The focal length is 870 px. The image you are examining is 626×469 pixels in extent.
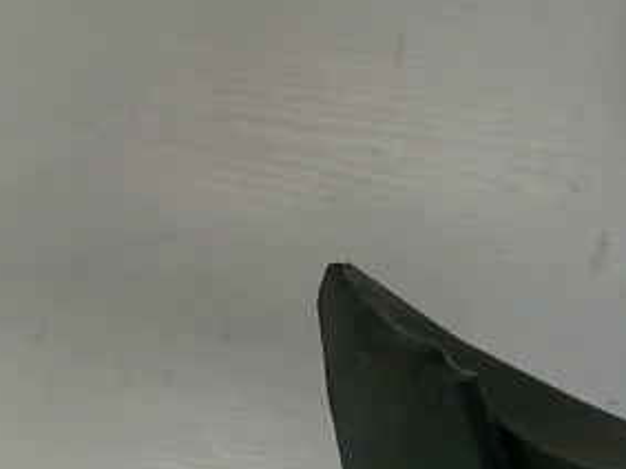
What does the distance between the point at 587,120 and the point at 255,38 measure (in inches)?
4.93

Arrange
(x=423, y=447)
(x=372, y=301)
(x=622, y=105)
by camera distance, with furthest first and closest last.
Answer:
1. (x=622, y=105)
2. (x=372, y=301)
3. (x=423, y=447)

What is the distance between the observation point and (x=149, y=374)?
0.34 metres

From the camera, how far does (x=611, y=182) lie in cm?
33.5

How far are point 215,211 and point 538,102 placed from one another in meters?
0.13

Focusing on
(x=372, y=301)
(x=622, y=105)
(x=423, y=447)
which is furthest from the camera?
(x=622, y=105)

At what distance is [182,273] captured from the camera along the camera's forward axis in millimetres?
340

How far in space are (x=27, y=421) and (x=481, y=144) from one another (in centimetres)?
20.9

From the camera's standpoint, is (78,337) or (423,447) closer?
(423,447)

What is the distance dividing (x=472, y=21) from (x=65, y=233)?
17.7cm

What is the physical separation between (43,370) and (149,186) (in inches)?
3.43

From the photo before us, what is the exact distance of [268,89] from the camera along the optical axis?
336 mm

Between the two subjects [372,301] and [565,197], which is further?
[565,197]

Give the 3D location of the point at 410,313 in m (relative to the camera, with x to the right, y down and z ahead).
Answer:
(0.013, 0.011, 0.129)

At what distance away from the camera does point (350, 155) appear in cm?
33.6

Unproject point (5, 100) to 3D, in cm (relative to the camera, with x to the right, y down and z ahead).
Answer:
(-12.5, -5.5, 33.7)

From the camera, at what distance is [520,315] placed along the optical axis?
1.111ft

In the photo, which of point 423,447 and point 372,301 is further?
point 372,301

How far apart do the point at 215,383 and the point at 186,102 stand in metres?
0.11

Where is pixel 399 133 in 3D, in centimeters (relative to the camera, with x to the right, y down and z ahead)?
(3.1, -3.8, 33.6)

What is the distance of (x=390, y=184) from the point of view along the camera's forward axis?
33.7cm

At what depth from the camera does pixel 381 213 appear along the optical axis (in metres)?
0.34

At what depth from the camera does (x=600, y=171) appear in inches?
13.19
